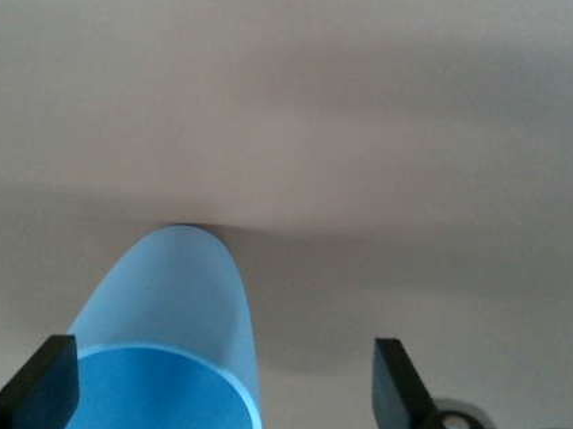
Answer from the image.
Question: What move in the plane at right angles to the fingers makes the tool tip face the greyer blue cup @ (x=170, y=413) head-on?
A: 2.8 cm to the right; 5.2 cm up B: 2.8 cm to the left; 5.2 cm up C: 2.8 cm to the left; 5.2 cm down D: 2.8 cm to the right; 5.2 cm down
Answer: C: 2.8 cm to the left; 5.2 cm down

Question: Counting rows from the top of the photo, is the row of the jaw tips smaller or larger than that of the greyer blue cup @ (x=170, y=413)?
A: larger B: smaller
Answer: B: smaller

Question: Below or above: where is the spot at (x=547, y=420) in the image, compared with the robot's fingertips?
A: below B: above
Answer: A: below

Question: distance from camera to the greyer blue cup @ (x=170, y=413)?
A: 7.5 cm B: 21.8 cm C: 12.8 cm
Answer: B: 21.8 cm

